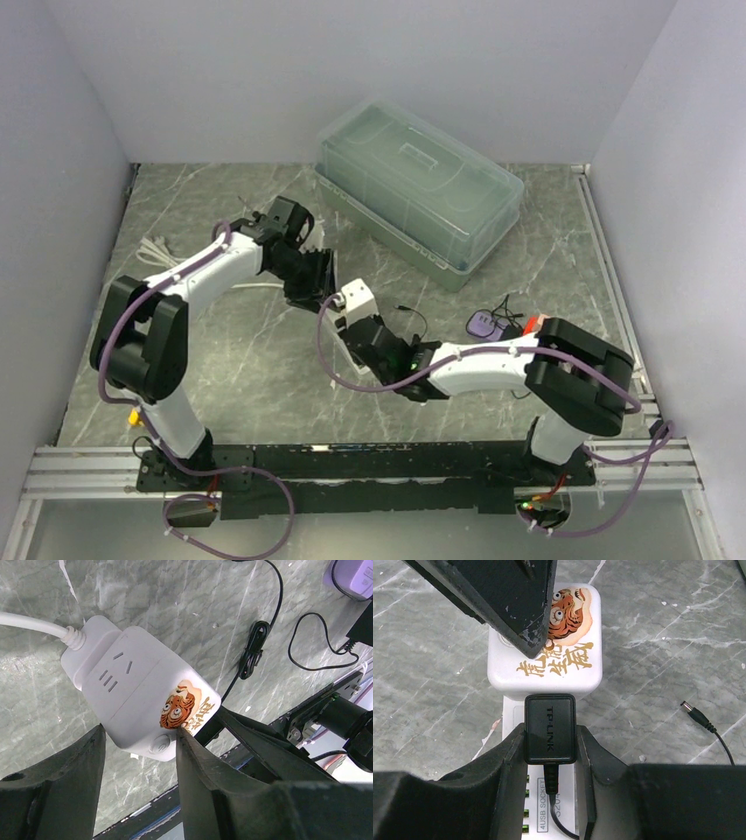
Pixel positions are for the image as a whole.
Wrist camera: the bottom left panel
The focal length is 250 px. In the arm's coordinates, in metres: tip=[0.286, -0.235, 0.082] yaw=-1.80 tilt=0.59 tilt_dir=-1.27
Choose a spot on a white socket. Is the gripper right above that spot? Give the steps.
White socket: pixel (137, 694)
Going straight down, the gripper lands at: (140, 731)
Offset right in the picture ≈ -0.004 m
Offset up in the picture ≈ 0.030 m
Picture right, in the arm's axes = (cos(yaw), sin(yaw)) = (cos(-1.80), sin(-1.80)) = (-0.227, -0.974)
Picture up, in the arm's axes = (-sin(yaw), cos(yaw)) = (0.974, -0.227)
Move = offset right × picture right + offset up × picture up = -0.004 × (-0.227, -0.974) + 0.030 × (0.974, -0.227) = (0.030, -0.003) m
Target = tip + move = (0.286, -0.235) + (0.030, -0.003) = (0.316, -0.238) m
Distance to move = √(0.030² + (-0.003)²) = 0.030 m
Lined up (within 0.02 m)? 0.030 ≥ 0.02, so no
